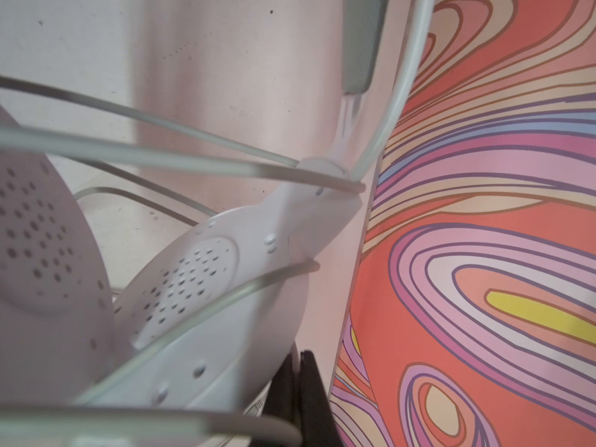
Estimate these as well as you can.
How much further away from here is point <436, 385> than point <60, 70>?
0.231 metres.
In this picture, how far from the camera is point <446, 413>?
0.379 metres.
Depth check: which is nearer the camera, point <520, 402> or point <271, 128>?
Point <271, 128>.
In three-dimensional space, how far apart are point <484, 374> and point <446, 413>?
0.093 metres.
Does point <484, 374> fall at a range of less than 0.2 metres from the camera? Yes or no?
No.
Quick check: how far is point <436, 385> from point <520, 402>?
0.102 metres.
What is the depth value of point <544, 263>?
0.283 metres.
What is the direct line distance between point <271, 128> and point <60, 70>?
0.157 metres.
